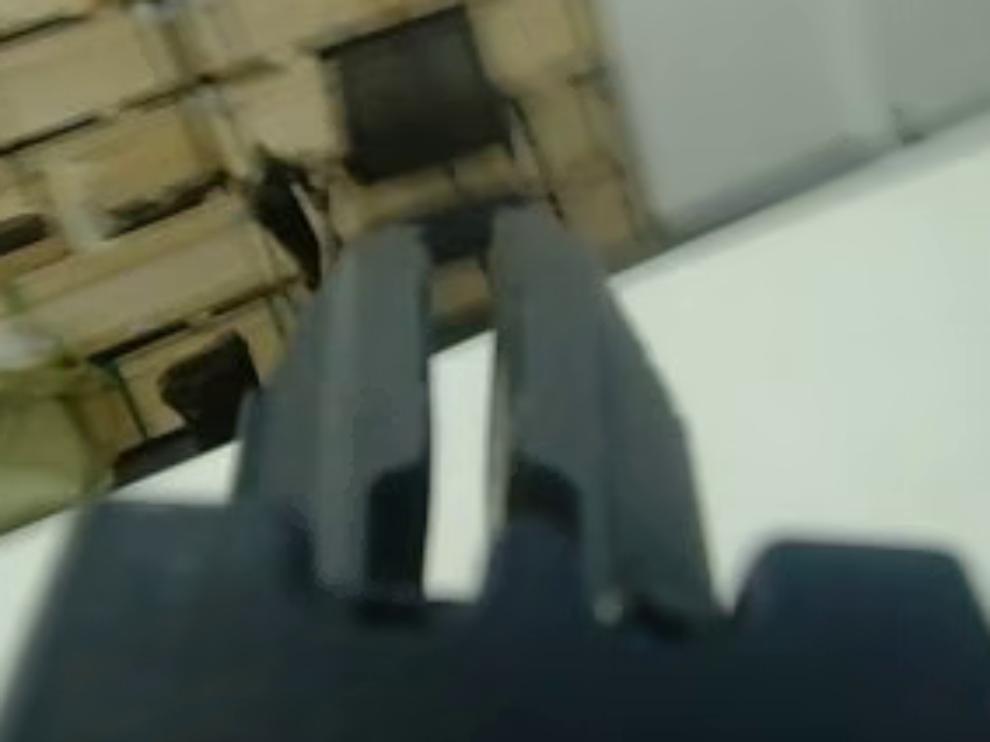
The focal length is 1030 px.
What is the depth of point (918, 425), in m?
0.407
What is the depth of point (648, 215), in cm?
270.5
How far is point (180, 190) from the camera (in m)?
2.595
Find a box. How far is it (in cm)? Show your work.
Pixel: (78, 71)
Edges: (61, 30), (90, 117)
Size in pixels = sqrt((90 - 61)^2 + (117 - 30)^2) = 92 px
Physical size ≈ 20.9 cm
Depth = focal length * physical size / size in pixels = 1030 * 20.9 / 92 = 234.0 cm
